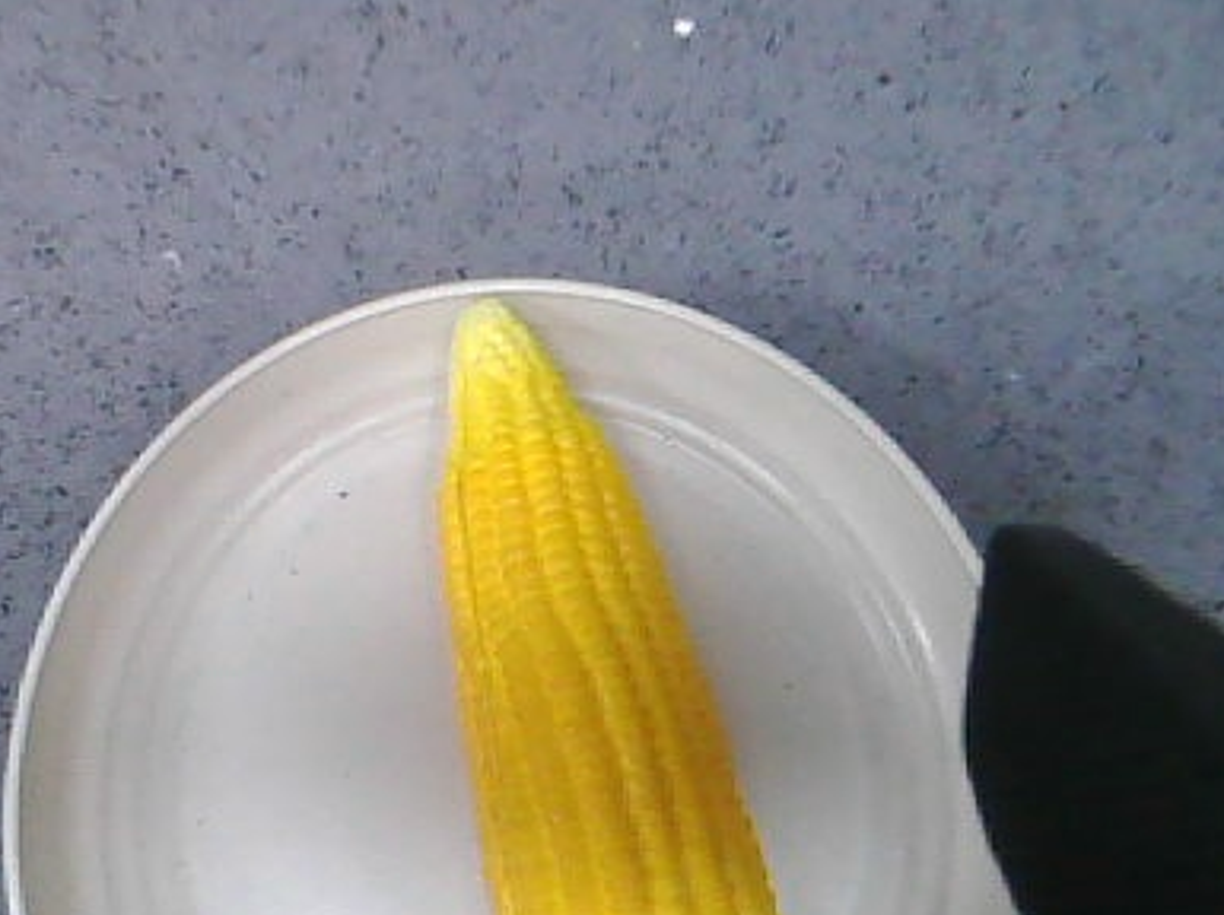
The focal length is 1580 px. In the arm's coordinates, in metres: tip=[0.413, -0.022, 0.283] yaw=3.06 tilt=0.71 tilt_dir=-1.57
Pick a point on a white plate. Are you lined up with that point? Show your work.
White plate: at (243, 862)
Where the gripper would land if it went straight down: (507, 734)
Gap right in the image ≈ -0.052 m
Gap up in the image ≈ -0.022 m
Image right, in the arm's axes = (cos(yaw), sin(yaw)) = (cos(3.06), sin(3.06)) = (-0.997, 0.082)
Image up, in the arm's axes = (-sin(yaw), cos(yaw)) = (-0.082, -0.997)
Move = gap right × image right + gap up × image up = -0.052 × (-0.997, 0.082) + (-0.022) × (-0.082, -0.997) = (0.054, 0.018) m
Target = tip + move = (0.413, -0.022) + (0.054, 0.018) = (0.467, -0.004) m
Distance to move = √(0.054² + 0.018²) = 0.057 m
Lined up (within 0.02 m)? 0.057 ≥ 0.02, so no
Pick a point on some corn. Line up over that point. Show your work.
Corn: at (634, 900)
Where the gripper would land if it went straight down: (507, 734)
Gap right in the image ≈ 0.021 m
Gap up in the image ≈ -0.026 m
Image right, in the arm's axes = (cos(yaw), sin(yaw)) = (cos(3.06), sin(3.06)) = (-0.997, 0.082)
Image up, in the arm's axes = (-sin(yaw), cos(yaw)) = (-0.082, -0.997)
Move = gap right × image right + gap up × image up = 0.021 × (-0.997, 0.082) + (-0.026) × (-0.082, -0.997) = (-0.019, 0.028) m
Target = tip + move = (0.413, -0.022) + (-0.019, 0.028) = (0.394, 0.006) m
Distance to move = √((-0.019)² + 0.028²) = 0.034 m
Lined up already (within 0.02 m)? 0.034 ≥ 0.02, so no
